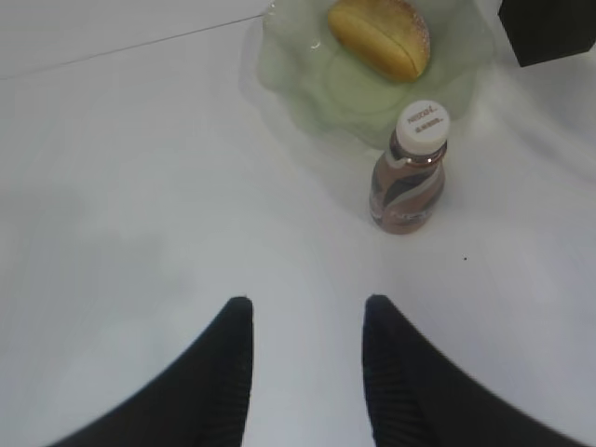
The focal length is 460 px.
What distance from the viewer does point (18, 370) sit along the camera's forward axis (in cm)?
42.7

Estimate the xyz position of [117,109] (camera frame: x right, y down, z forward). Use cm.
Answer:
(-20.0, -11.0, 51.0)

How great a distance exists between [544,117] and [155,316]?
1.373 feet

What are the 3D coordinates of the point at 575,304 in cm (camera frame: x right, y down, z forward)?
(23.5, 8.2, 39.2)

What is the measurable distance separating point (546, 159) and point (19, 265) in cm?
52.4

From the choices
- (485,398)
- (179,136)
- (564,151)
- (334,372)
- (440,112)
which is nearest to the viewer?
(485,398)

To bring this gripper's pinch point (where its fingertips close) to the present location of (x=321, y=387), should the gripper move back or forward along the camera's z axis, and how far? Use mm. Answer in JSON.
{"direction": "forward", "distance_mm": 271}

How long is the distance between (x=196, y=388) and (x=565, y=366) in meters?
0.394

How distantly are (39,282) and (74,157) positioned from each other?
0.134m

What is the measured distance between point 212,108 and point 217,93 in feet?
0.063

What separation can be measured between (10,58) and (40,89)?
6.8 cm

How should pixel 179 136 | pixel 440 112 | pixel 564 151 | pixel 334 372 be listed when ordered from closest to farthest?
pixel 440 112 < pixel 334 372 < pixel 564 151 < pixel 179 136

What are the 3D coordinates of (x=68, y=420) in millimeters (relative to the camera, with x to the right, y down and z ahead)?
(-203, 186, 406)

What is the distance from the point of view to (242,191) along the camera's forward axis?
46.1 cm

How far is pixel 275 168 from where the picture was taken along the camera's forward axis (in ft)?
1.527

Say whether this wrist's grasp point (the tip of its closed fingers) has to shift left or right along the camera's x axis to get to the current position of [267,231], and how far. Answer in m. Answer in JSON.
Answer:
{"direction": "left", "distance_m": 0.032}

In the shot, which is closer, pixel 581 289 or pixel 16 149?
pixel 581 289

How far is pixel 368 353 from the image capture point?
4.43 inches

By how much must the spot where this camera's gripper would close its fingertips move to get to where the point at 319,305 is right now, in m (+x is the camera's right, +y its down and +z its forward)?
(0.017, 0.056, 0.294)

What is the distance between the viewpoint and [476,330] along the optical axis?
39.4 centimetres

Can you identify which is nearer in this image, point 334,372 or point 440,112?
point 440,112

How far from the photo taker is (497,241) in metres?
0.417

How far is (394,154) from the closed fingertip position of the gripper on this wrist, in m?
0.213

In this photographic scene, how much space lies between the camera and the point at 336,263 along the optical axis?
0.426 m

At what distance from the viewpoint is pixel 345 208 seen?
443 mm

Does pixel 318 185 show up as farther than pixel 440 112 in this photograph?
Yes

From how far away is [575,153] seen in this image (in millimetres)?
437
